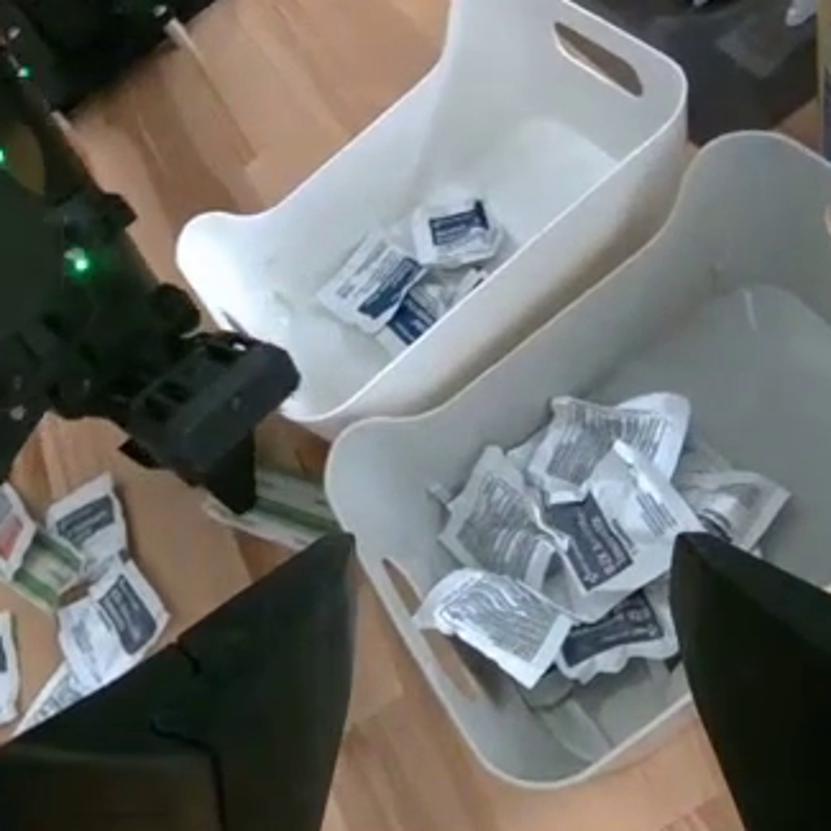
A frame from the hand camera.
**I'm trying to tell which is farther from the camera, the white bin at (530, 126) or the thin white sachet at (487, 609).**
That would be the white bin.

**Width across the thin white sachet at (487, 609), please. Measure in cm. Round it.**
4 centimeters wide.

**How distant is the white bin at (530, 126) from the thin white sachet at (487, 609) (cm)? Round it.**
24 centimeters

